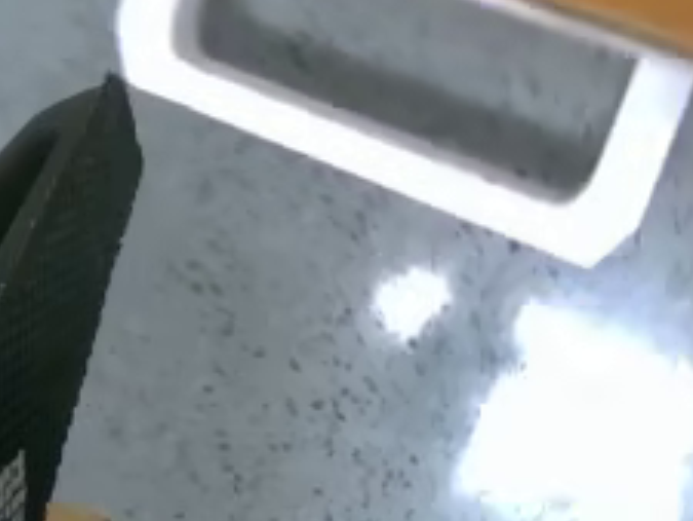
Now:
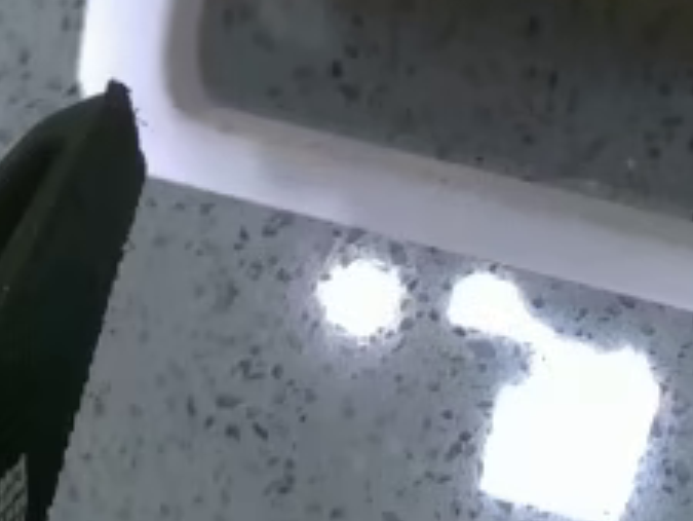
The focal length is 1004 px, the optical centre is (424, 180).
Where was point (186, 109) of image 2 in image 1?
[180, 56]
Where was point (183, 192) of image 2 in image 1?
[184, 118]
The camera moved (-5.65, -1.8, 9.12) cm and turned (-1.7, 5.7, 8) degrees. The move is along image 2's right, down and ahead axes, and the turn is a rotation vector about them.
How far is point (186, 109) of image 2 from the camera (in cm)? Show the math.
In image 1: (180, 56)
Lens distortion: small
Corrected for the turn = (180, 56) rotated by (1.7, -5.7, -8) degrees = (53, 65)
Disparity in x = 53 - 186 = -133 px
Pixels from centre = 53 - 424 = -371 px
Depth = (focal length × move right - pixels from centre × move ahead) / disparity = (1004 × (-5.65) - (-371) × 9.12) / (-133) = (-5672.6 - (-3383.52)) / (-133) = -2289.08 / (-133) = 17.2 cm
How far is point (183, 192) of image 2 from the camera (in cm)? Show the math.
In image 1: (184, 118)
Lens distortion: small
Corrected for the turn = (184, 118) rotated by (1.7, -5.7, -8) degrees = (67, 128)
Disparity in x = 67 - 183 = -116 px
Pixels from centre = 67 - 424 = -357 px
Depth = (focal length × move right - pixels from centre × move ahead) / disparity = (1004 × (-5.65) - (-357) × 9.12) / (-116) = (-5672.6 - (-3255.84)) / (-116) = -2416.76 / (-116) = 20.8 cm
